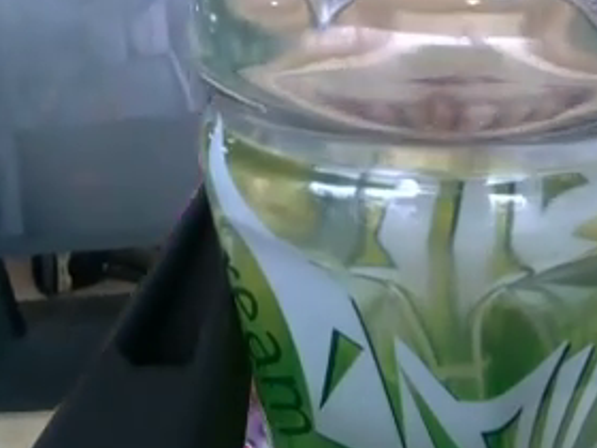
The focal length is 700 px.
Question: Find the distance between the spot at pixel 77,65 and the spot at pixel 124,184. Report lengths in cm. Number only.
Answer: 9.4

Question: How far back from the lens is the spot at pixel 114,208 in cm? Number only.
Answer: 53.7

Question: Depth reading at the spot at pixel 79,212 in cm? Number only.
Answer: 54.3

